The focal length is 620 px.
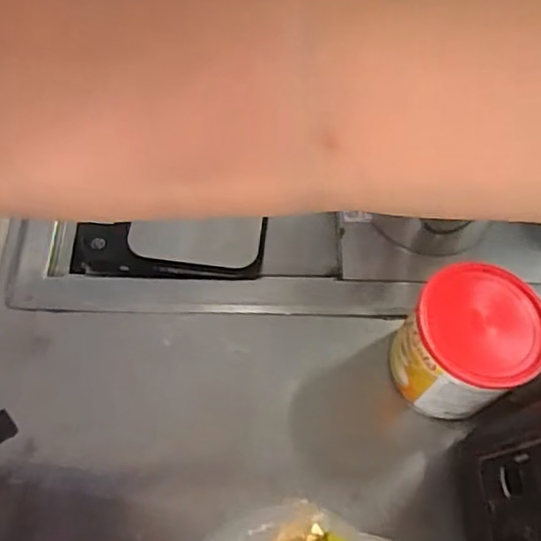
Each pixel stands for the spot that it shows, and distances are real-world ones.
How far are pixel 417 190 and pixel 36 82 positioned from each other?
109 mm

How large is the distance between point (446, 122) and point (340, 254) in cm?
49.4

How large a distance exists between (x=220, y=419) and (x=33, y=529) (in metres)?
0.18

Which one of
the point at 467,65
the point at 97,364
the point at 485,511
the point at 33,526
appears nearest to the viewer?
the point at 467,65

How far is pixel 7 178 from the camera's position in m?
0.17

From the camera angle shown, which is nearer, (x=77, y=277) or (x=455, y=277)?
(x=455, y=277)

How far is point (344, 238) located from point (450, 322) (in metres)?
0.18

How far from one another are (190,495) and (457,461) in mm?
230

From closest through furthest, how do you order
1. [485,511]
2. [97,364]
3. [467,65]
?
[467,65], [485,511], [97,364]

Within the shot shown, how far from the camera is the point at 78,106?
0.522 feet

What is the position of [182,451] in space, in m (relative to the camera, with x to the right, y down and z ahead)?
(-0.078, 0.160, 0.550)

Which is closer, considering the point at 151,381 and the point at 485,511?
the point at 485,511

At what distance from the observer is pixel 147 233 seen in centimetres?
60.3

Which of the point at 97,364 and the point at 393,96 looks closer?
the point at 393,96

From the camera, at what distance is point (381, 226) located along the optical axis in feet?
2.12

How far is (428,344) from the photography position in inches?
19.17

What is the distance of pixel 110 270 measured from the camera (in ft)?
2.07

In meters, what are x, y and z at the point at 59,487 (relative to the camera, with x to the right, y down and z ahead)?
(-0.182, 0.187, 0.530)

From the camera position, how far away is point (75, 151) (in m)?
0.16

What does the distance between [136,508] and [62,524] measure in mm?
63

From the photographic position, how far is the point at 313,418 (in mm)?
559

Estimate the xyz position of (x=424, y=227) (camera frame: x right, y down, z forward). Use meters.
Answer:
(0.162, -0.045, 0.656)

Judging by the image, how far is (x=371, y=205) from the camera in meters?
0.20
